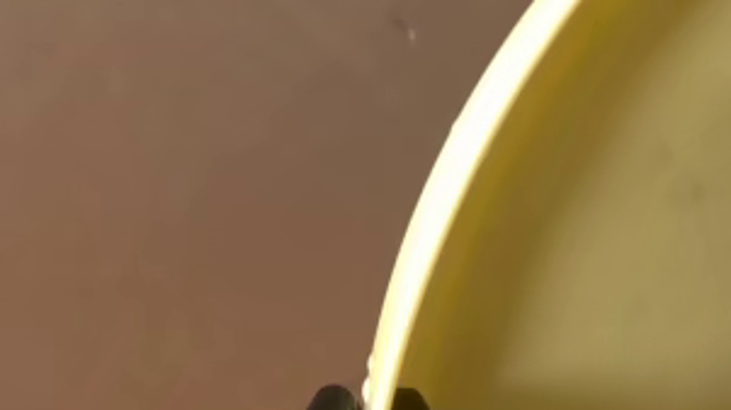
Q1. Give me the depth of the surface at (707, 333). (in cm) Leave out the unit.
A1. 10.9

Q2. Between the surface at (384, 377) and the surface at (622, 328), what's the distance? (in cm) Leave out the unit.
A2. 3.5

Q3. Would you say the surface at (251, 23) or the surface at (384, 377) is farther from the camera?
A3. surface at (251, 23)

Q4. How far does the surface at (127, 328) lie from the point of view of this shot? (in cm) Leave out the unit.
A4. 71.8

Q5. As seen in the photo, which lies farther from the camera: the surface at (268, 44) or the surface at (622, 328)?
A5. surface at (268, 44)

